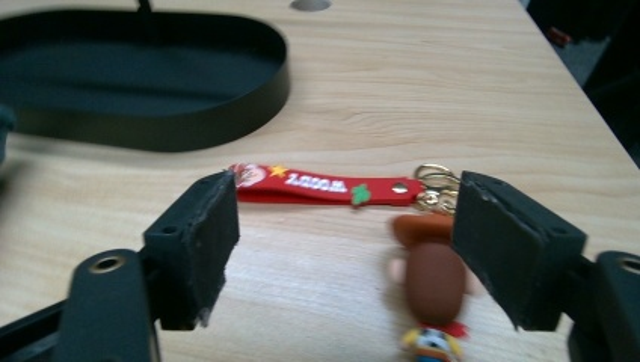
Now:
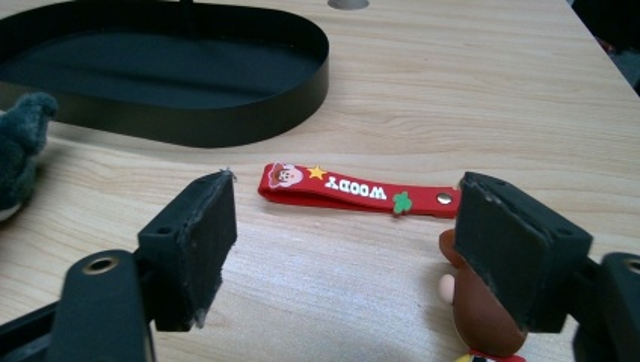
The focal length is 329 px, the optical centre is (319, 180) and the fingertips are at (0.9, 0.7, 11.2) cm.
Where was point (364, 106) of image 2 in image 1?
[325, 104]
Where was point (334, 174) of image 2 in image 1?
[296, 171]
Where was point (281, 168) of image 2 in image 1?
[244, 168]
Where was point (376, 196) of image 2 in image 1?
[336, 190]
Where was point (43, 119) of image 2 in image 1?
[2, 133]
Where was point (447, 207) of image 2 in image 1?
[403, 196]
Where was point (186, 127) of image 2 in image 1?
[151, 133]
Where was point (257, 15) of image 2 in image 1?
[218, 21]
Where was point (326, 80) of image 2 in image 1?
[288, 81]
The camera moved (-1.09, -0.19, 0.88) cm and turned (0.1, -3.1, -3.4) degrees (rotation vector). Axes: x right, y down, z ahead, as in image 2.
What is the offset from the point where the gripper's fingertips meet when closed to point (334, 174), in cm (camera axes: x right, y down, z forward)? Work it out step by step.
Same point in image 1: (296, 171)
Lens distortion: small
Corrected for the turn = (296, 171) rotated by (-0.1, 3.1, 3.4) degrees = (314, 171)
Disparity in x = 314 - 334 = -20 px
Pixels from centre = 314 - 319 = -5 px
Depth = (focal length * move right - pixels from centre * move ahead) / disparity = (329 * (-1.09) - (-5) * 0.88) / (-20) = (-358.61 - (-4.4)) / (-20) = -354.21 / (-20) = 17.7 cm
Right of the camera = (x - centre x) * depth / focal length = (334 - 319) * 17.7 / 329 = 0.8 cm
Down from the camera = (y - centre y) * depth / focal length = (174 - 180) * 17.7 / 329 = -0.3 cm
From the fingertips = (right, down, depth) - fingertips = (0.8, -0.3, 17.7) - (0.9, 0.7, 11.2) = (-0.1, -1.0, 6.5) cm
Between the fingers? no
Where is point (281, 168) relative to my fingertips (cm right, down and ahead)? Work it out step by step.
Same point in image 1: (244, 168)
Lens distortion: small
Corrected for the turn = (244, 168) rotated by (-0.1, 3.1, 3.4) degrees = (263, 165)
Disparity in x = 263 - 281 = -18 px
Pixels from centre = 263 - 319 = -56 px
Depth = (focal length * move right - pixels from centre * move ahead) / disparity = (329 * (-1.09) - (-56) * 0.88) / (-18) = (-358.61 - (-49.28)) / (-18) = -309.33 / (-18) = 17.2 cm
Right of the camera = (x - centre x) * depth / focal length = (281 - 319) * 17.2 / 329 = -2.0 cm
Down from the camera = (y - centre y) * depth / focal length = (168 - 180) * 17.2 / 329 = -0.6 cm
From the fingertips = (right, down, depth) - fingertips = (-2.0, -0.6, 17.2) - (0.9, 0.7, 11.2) = (-2.9, -1.3, 6.0) cm
Between the fingers? no
